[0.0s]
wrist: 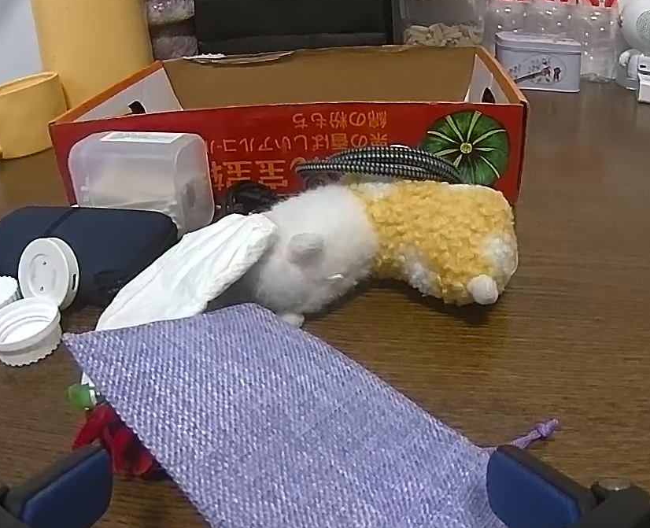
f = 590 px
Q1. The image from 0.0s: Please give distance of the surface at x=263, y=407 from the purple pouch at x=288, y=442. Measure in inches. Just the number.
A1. 0.6

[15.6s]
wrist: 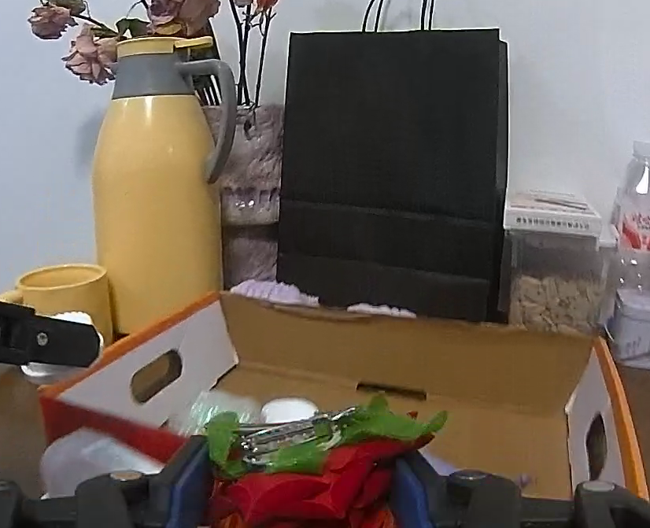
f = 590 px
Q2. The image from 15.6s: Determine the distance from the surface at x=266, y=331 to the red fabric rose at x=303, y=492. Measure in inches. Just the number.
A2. 15.3

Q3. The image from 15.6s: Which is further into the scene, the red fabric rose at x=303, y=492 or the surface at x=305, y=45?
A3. surface at x=305, y=45

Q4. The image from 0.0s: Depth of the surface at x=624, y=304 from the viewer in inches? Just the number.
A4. 10.8

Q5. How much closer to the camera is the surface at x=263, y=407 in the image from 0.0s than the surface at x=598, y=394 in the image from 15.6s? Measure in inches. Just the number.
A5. 6.7

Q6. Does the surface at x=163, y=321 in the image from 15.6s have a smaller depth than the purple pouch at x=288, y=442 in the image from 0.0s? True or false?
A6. false

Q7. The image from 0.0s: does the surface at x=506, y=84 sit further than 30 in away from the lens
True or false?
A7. false

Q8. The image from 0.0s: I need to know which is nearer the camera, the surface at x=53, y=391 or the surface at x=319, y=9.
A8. surface at x=53, y=391

